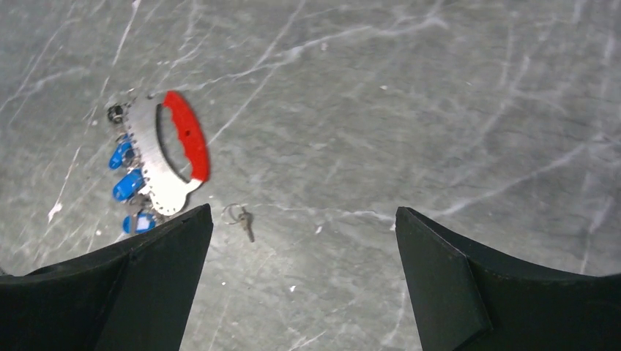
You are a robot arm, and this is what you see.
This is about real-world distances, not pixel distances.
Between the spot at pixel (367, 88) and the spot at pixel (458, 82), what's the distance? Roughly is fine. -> 0.08 m
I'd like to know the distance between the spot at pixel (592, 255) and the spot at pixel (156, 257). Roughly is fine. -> 0.32 m
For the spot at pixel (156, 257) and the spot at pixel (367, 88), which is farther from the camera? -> The spot at pixel (367, 88)
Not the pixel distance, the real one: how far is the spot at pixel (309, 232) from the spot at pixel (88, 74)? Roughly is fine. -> 0.37 m
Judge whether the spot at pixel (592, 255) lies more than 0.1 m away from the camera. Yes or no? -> Yes
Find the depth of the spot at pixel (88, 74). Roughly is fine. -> 0.42 m
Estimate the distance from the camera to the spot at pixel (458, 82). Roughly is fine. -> 0.29 m
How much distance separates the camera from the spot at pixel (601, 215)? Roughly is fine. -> 0.25 m
